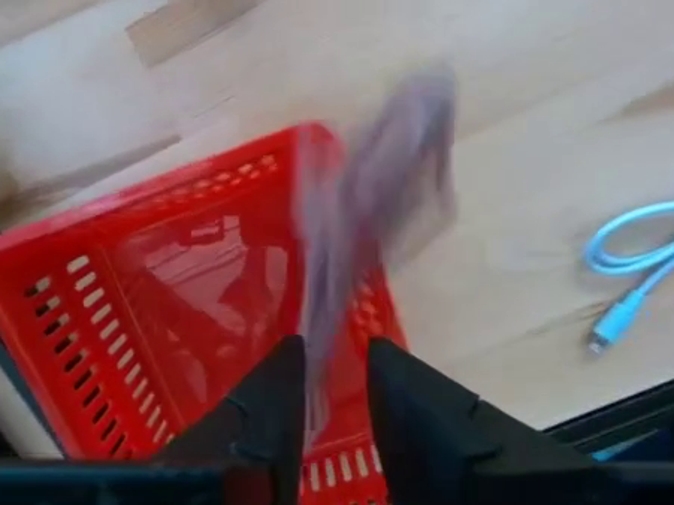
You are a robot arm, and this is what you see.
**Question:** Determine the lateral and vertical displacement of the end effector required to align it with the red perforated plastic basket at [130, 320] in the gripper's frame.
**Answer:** left 7.9 cm and down 3.4 cm

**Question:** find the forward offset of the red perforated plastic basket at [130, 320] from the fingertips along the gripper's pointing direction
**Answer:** about 9.0 cm

